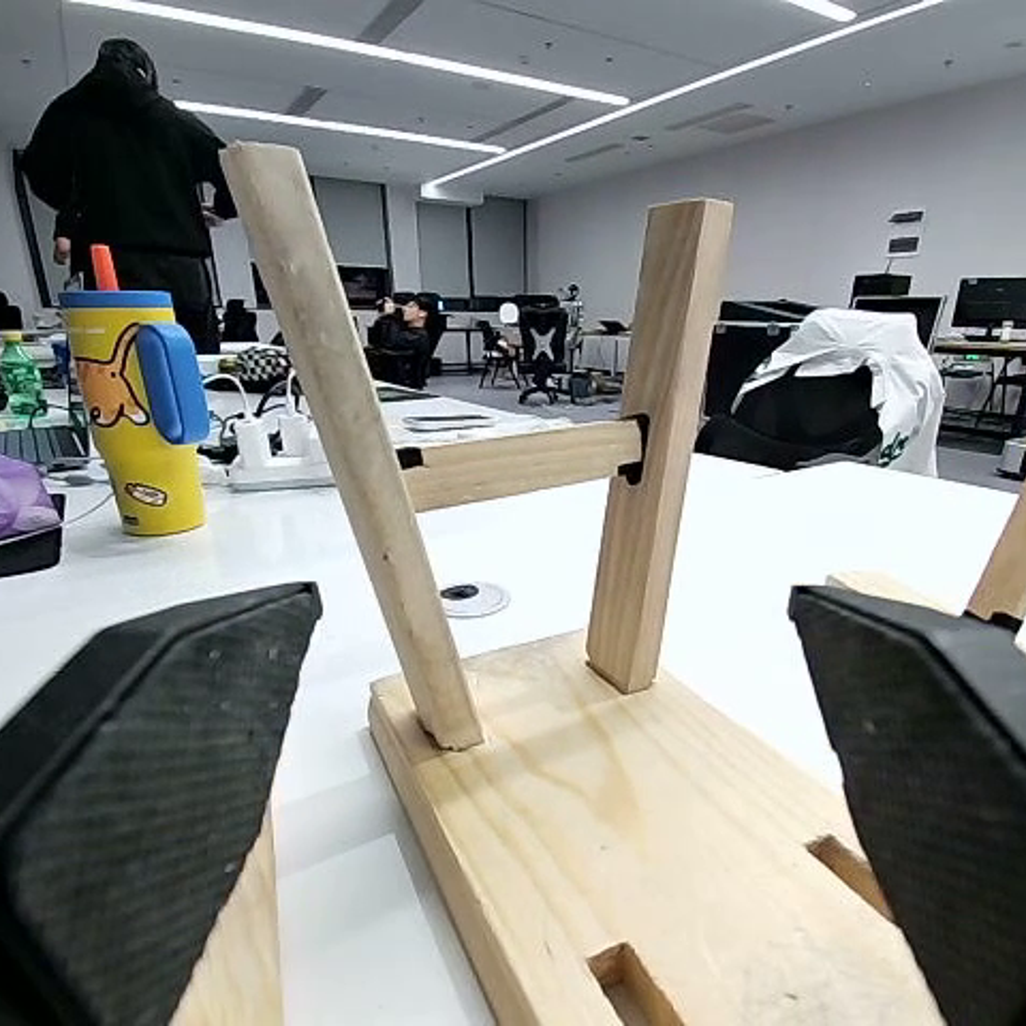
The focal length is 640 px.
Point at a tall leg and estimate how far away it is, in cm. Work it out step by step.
Location: (687, 234)
Opposite edges: (620, 688), (693, 202)
Span in the image = √((693 − 620)² + (688 − 202)²) = 491 px
Actual span ≈ 20.4 cm
Distance = focal length × actual span / span in the image = 640 × 20.4 / 491 = 26.6 cm
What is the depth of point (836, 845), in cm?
21.2
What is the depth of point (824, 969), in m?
0.170
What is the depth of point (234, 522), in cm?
64.9
